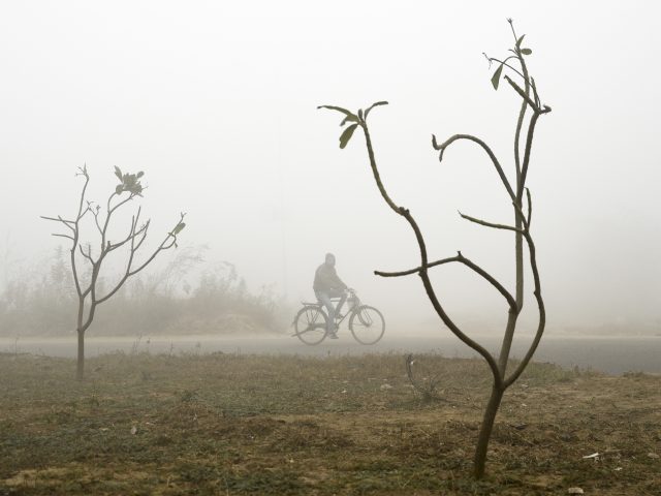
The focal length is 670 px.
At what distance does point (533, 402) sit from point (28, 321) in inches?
694

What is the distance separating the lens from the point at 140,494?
338 centimetres

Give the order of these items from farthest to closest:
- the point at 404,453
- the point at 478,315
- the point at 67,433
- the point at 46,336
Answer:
1. the point at 478,315
2. the point at 46,336
3. the point at 67,433
4. the point at 404,453

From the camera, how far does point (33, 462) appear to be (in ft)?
13.3

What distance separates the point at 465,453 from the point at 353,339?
13.5m

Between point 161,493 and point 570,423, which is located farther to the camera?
point 570,423

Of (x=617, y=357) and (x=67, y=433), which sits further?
(x=617, y=357)

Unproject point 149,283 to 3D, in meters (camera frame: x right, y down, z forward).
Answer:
(-6.01, 1.18, 22.12)

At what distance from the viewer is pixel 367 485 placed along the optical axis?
346 cm

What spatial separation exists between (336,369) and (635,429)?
4593mm

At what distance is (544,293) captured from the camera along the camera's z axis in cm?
3200

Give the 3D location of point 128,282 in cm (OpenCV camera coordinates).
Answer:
(-690, 118, 2280)

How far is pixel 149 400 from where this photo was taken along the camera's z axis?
655 cm

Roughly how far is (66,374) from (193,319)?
1097 centimetres

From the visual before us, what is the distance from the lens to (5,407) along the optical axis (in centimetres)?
625

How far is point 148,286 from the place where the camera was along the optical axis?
22.0 metres

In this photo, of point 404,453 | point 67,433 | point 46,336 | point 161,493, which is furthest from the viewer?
point 46,336

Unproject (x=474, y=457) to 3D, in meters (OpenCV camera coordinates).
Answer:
(0.83, 1.20, 3.83)

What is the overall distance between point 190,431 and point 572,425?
2870 millimetres

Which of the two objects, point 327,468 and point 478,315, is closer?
point 327,468

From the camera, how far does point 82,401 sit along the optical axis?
21.2 ft

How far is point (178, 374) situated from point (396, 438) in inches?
196

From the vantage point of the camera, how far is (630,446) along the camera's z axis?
4.30 m
